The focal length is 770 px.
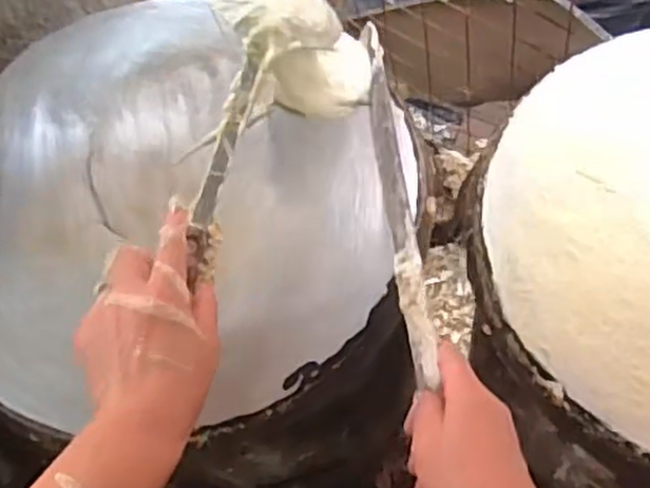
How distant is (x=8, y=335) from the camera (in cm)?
56.0

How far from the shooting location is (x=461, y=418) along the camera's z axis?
1.442 ft

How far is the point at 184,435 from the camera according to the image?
44.1cm

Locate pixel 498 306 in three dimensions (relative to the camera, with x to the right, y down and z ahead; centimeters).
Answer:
(12.6, 4.5, 54.5)

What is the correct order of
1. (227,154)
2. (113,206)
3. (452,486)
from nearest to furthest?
(452,486) → (227,154) → (113,206)

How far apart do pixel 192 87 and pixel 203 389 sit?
10.97 inches

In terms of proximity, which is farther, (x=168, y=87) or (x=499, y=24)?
(x=499, y=24)

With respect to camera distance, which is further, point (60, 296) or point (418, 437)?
point (60, 296)

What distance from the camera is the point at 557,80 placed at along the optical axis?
0.617 meters

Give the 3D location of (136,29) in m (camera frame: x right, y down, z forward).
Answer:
(-0.159, -0.184, 0.685)

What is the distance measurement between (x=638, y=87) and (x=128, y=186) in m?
0.407

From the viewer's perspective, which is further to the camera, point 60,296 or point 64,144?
point 64,144

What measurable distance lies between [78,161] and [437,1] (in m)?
0.577

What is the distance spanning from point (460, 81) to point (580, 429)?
2.321 ft

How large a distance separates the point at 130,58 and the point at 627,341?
0.455 metres

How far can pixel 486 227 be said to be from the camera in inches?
22.35

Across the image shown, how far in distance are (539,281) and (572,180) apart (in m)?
0.088

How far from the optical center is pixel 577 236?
0.554 meters

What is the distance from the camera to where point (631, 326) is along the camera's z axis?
0.516 meters

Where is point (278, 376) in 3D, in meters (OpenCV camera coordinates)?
(-0.032, 0.093, 0.541)

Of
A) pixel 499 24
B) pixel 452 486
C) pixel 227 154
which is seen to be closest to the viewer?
pixel 452 486

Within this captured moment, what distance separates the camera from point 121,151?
0.618 metres

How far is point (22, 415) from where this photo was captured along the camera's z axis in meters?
0.554
